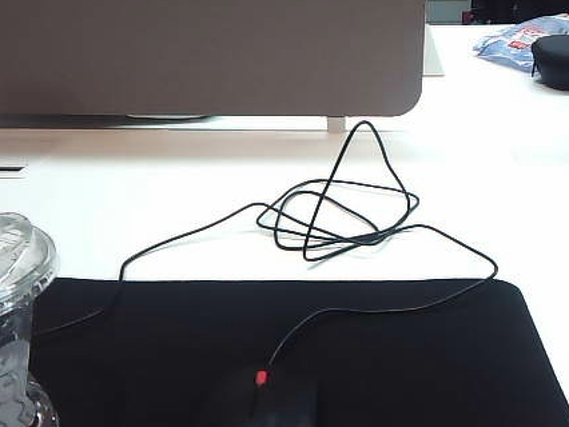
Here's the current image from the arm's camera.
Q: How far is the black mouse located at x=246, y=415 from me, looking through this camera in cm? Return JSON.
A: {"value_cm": 28.5}
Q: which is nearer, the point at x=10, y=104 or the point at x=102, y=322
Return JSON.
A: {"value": "point at x=102, y=322"}
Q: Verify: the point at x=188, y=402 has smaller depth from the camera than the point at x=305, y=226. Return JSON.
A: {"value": true}
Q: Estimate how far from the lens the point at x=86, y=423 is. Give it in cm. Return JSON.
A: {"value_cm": 32.6}
